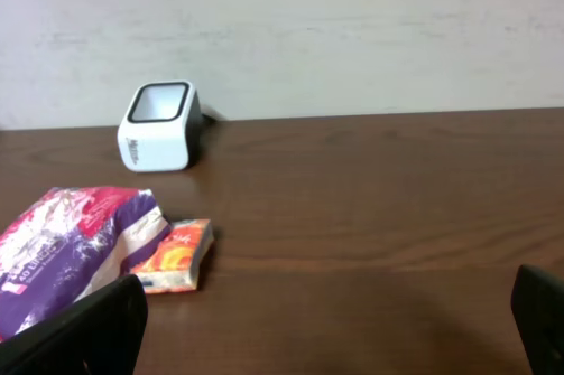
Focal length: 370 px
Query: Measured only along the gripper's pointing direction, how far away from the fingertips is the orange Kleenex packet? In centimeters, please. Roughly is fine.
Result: 16
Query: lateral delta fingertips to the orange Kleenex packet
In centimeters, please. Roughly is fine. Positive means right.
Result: -13
